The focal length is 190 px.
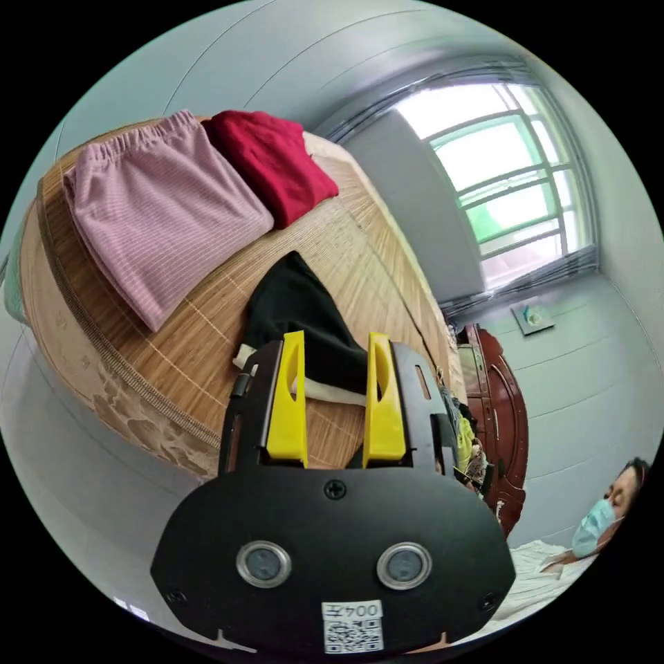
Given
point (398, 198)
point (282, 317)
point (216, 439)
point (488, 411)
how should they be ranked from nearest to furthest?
point (216, 439) → point (282, 317) → point (488, 411) → point (398, 198)

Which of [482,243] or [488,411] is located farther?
[482,243]

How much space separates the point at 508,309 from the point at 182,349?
10.849 feet

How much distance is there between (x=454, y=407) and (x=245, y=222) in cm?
132.2

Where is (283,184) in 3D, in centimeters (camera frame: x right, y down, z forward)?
(-10.7, -31.8, 32.2)

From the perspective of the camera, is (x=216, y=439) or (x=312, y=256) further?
(x=312, y=256)

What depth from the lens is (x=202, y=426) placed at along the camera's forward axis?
17.9cm

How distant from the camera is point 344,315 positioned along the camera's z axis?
1.536 feet

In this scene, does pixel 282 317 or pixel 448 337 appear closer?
pixel 282 317

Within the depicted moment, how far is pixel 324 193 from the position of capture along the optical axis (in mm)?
445

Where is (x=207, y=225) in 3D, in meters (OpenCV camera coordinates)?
(-0.157, -0.138, 0.186)

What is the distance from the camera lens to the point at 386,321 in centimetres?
66.6

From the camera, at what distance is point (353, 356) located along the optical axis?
35.2 centimetres

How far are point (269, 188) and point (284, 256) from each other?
143mm

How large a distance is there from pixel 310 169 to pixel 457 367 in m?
2.098

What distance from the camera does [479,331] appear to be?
2.189 meters

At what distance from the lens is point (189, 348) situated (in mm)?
192

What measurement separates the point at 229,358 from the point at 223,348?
15 millimetres

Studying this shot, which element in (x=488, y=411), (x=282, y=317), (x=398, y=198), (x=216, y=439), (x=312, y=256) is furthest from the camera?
(x=398, y=198)

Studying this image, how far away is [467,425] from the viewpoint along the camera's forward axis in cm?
102.0

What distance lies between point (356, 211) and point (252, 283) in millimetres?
696

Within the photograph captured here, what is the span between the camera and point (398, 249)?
3.802 ft

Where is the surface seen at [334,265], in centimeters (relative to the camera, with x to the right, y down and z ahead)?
(-0.1, -18.8, 49.0)
